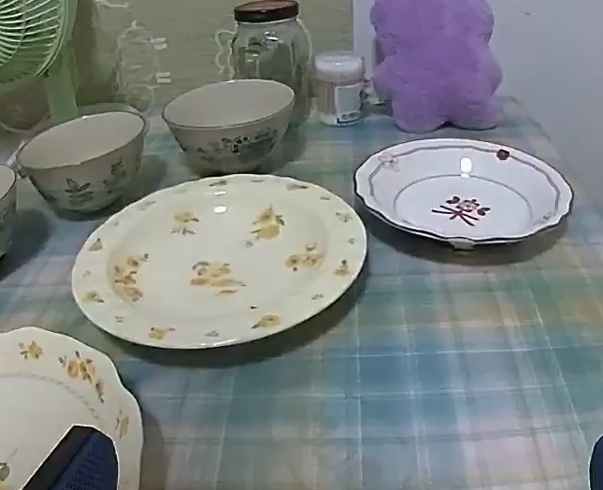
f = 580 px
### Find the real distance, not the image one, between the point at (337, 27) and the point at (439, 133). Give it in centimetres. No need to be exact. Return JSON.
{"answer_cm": 20}

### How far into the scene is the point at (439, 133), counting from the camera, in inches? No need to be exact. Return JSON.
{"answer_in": 24}

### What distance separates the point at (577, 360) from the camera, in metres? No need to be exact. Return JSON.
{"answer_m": 0.32}

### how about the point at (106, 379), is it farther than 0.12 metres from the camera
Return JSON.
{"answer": true}

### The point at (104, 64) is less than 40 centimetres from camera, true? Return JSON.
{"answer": false}

